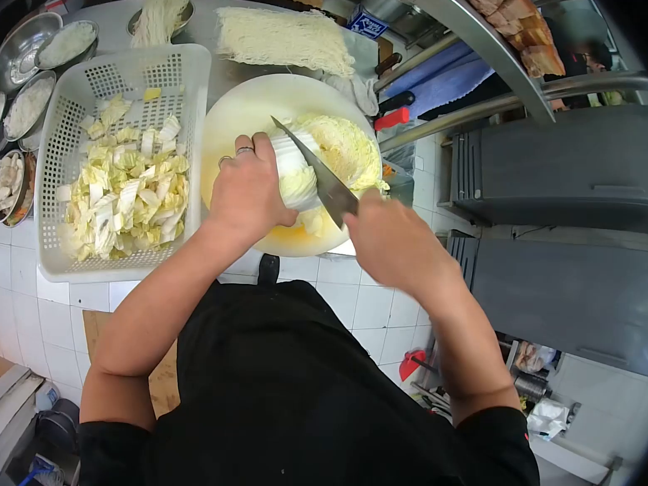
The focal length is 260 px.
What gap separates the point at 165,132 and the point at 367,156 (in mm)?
397

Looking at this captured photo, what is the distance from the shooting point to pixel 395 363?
1.673 meters

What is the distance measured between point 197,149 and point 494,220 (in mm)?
2008

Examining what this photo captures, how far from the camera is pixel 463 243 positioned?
1.444 m

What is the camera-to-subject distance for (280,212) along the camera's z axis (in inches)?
12.54

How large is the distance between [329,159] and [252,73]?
0.342 meters

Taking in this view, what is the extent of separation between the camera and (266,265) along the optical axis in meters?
1.273

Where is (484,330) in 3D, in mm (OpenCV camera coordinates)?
(174, 89, 223)

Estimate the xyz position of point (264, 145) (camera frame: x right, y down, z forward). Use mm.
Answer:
(-73, -125, 303)

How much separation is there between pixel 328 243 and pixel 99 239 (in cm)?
41.8

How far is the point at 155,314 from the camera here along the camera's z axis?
209 millimetres

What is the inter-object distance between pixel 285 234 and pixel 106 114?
0.483 m

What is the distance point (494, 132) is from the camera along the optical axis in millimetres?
1286

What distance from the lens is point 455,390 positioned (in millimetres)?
255

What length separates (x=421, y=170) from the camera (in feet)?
5.580

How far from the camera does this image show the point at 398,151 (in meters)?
0.997

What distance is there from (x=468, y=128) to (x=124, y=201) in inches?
76.32

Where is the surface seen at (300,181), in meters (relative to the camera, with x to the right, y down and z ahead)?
(-0.030, -0.080, 0.326)
